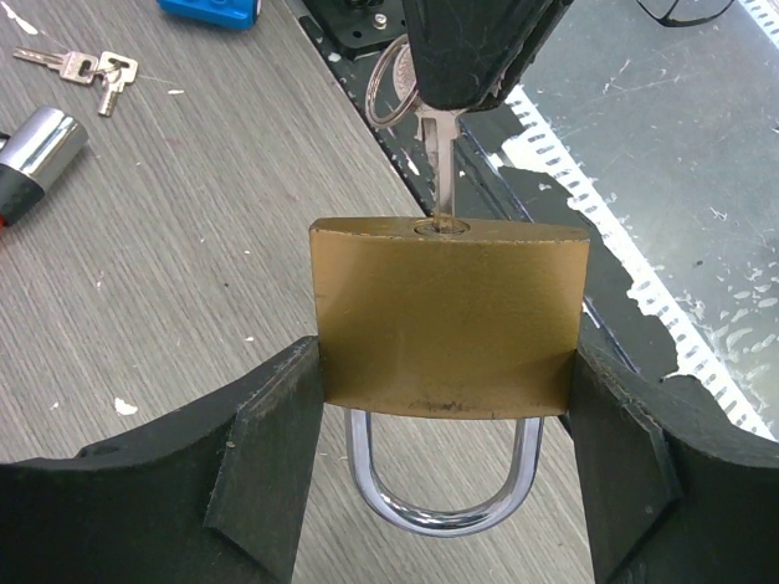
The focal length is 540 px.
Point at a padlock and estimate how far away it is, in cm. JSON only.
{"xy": [447, 307], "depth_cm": 12.7}
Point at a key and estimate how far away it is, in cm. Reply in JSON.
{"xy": [75, 65], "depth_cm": 29.7}
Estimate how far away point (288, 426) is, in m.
0.113
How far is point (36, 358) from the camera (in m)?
0.243
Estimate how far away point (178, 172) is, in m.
0.298
